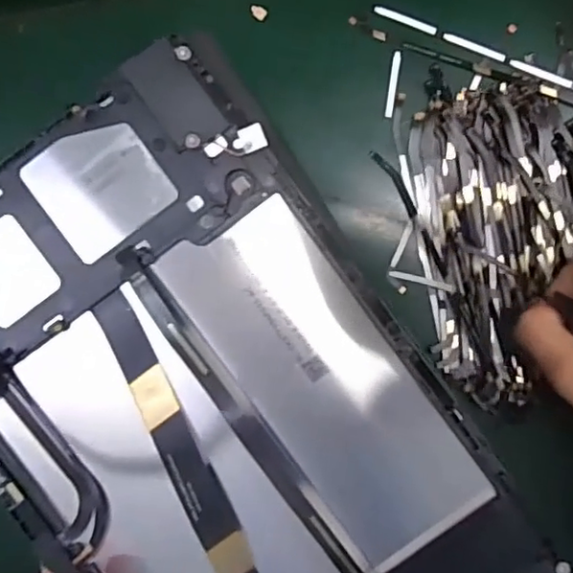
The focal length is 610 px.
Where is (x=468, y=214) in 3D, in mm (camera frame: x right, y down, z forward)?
(91, -36, 296)

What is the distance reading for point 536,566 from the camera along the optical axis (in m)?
0.210

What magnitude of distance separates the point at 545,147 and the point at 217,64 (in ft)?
0.561

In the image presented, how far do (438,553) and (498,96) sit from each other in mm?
208

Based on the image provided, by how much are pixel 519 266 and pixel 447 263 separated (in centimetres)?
3.5

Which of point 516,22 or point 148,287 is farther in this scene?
point 516,22

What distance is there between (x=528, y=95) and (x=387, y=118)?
0.070m

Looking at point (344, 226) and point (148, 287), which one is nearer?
point (148, 287)

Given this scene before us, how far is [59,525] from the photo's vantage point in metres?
0.224

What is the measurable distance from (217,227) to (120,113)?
0.053 metres

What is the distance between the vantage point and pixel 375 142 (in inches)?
11.85

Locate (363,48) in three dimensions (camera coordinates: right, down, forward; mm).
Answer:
(40, -120, 300)

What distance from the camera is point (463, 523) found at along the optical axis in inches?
8.44

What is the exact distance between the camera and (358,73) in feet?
0.988

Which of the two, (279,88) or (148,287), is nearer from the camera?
(148,287)

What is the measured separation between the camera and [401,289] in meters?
0.305

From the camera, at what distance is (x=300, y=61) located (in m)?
0.302

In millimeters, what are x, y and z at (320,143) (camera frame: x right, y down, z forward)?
(19, -72, 303)

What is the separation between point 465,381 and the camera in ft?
0.988

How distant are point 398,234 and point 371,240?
0.045 ft

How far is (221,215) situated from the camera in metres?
0.210
